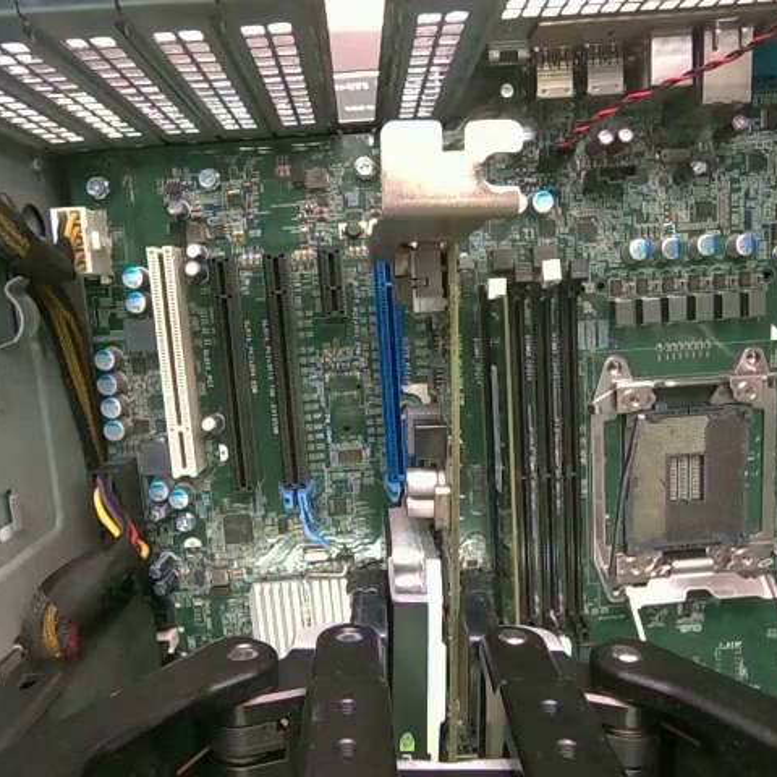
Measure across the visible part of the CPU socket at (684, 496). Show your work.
Actual span: about 8.3 cm
Opposite edges: (681, 380), (688, 585)
Apparent span = sqrt((688 - 681)^2 + (585 - 380)^2) = 205 px
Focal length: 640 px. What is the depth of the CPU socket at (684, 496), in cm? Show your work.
Distance = focal length * actual span / apparent span = 640 * 8.3 / 205 = 25.9 cm
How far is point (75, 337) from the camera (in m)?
0.230
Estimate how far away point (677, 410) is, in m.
0.252
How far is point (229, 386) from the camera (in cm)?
24.7
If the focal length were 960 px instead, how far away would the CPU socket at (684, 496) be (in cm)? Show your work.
Distance = focal length * actual span / apparent span = 960 * 8.3 / 205 = 38.9 cm
